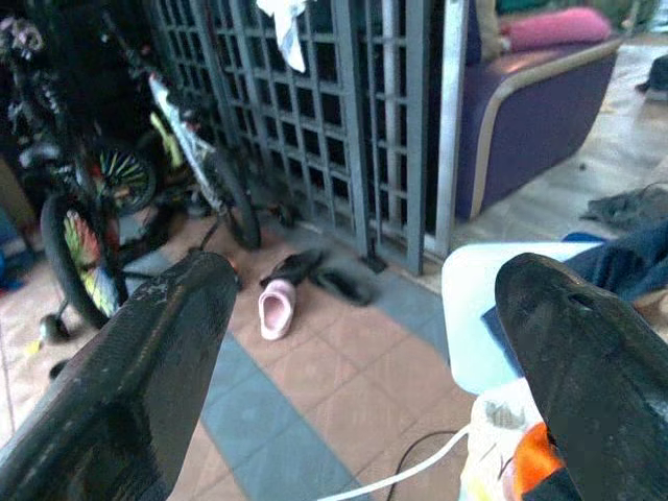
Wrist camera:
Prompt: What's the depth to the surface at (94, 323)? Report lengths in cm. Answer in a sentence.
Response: The surface at (94, 323) has a depth from the camera of 112.0 cm.

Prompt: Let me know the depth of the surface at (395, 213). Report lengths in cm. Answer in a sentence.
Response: From the viewpoint of this photo, the surface at (395, 213) is 124.9 cm away.

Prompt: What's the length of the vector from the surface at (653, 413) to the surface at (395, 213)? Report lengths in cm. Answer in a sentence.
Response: Taking depth into account, the surface at (653, 413) and the surface at (395, 213) are 120.2 cm apart.

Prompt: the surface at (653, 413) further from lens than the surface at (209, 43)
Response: no

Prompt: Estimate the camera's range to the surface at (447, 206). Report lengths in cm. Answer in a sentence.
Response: Seen from the camera, the surface at (447, 206) lies at a depth of 122.0 cm.

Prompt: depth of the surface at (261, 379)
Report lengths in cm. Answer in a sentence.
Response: The distance between the lens and the surface at (261, 379) is 107.3 cm.

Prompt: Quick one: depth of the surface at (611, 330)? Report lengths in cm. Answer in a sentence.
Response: The surface at (611, 330) sits 6.7 cm from the camera.

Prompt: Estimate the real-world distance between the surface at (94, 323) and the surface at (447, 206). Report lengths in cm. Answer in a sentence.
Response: The distance from the surface at (94, 323) to the surface at (447, 206) is 101.1 cm.

